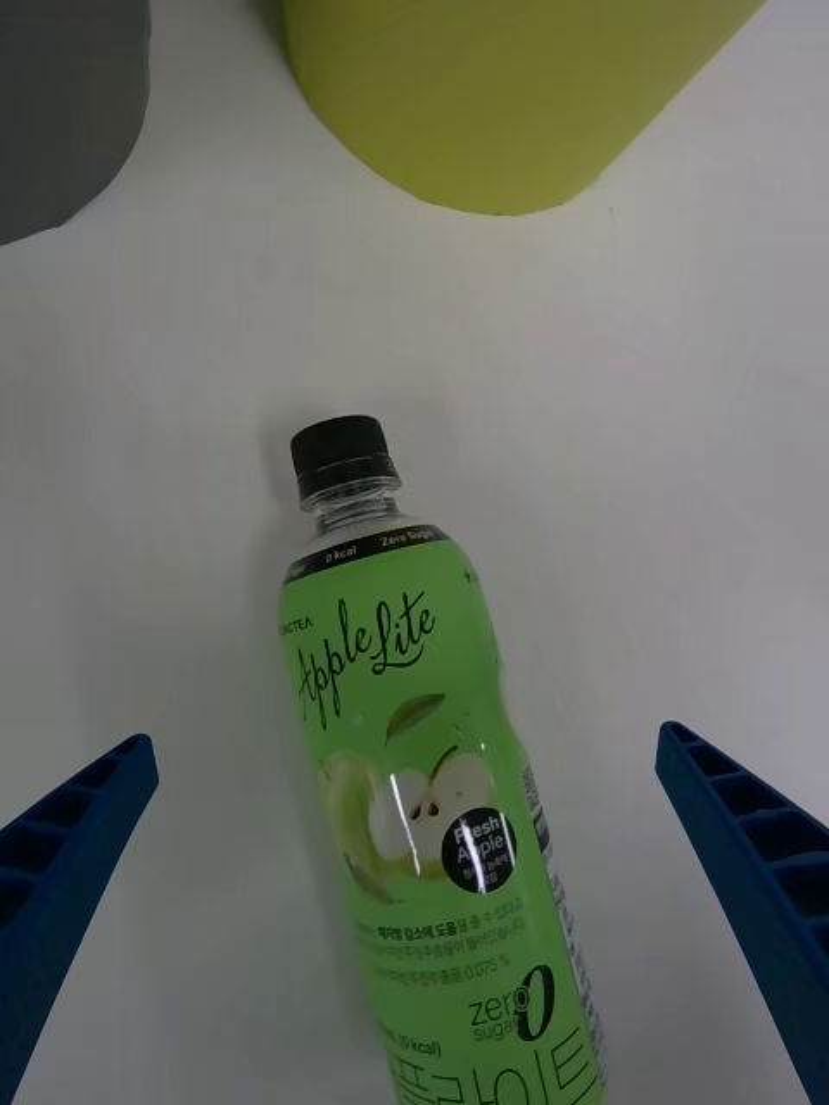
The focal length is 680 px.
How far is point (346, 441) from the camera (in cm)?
20.4
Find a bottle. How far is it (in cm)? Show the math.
Pixel: (425, 762)
Edge pixels: (321, 799), (522, 746)
Size in the image = sqrt((522 - 321)^2 + (799 - 746)^2) = 208 px
Actual size ≈ 5.8 cm
Depth = focal length * actual size / size in the image = 680 * 5.8 / 208 = 19.0 cm
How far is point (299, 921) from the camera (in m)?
0.22
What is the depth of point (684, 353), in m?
0.30
